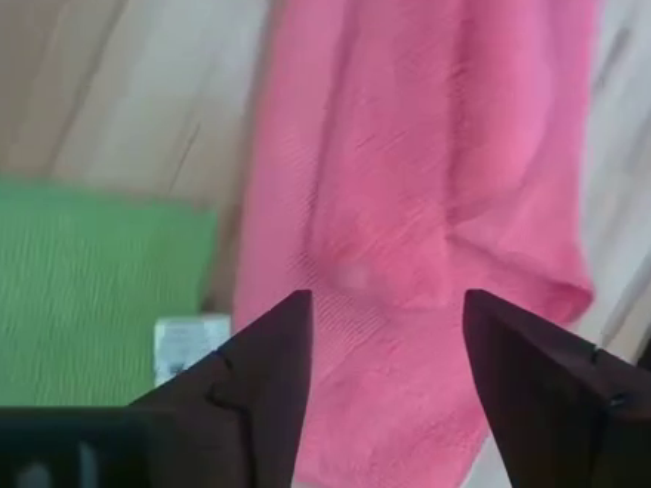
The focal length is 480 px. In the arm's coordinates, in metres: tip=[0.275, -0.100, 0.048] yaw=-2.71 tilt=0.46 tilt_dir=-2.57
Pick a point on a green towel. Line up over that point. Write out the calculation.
Green towel: at (17, 281)
Where the gripper would land: (297, 231)
Gap right in the image ≈ -0.081 m
Gap up in the image ≈ -0.003 m
Image right, in the arm's axes = (cos(yaw), sin(yaw)) = (cos(-2.71), sin(-2.71)) = (-0.908, -0.418)
Image up, in the arm's axes = (-sin(yaw), cos(yaw)) = (0.418, -0.908)
Move = gap right * image right + gap up * image up = -0.081 * (-0.908, -0.418) + (-0.003) * (0.418, -0.908) = (0.072, 0.037) m
New position = tip + move = (0.275, -0.100) + (0.072, 0.037) = (0.347, -0.063) m
Distance to move = sqrt(0.072^2 + 0.037^2) = 0.081 m
Lined up before moving (within 0.02 m)? 0.081 >= 0.02, so no
